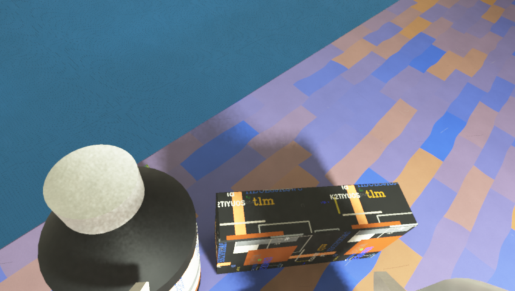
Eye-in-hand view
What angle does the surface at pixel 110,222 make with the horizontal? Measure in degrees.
90

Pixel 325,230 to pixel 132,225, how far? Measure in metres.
0.11

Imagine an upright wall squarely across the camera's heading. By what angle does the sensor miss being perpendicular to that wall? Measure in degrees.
38

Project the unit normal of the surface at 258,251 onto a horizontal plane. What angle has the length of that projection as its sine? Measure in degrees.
90

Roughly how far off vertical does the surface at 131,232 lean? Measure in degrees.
36

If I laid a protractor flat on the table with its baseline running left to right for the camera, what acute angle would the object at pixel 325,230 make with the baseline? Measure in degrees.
8

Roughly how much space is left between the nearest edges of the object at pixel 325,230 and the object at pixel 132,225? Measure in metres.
0.01

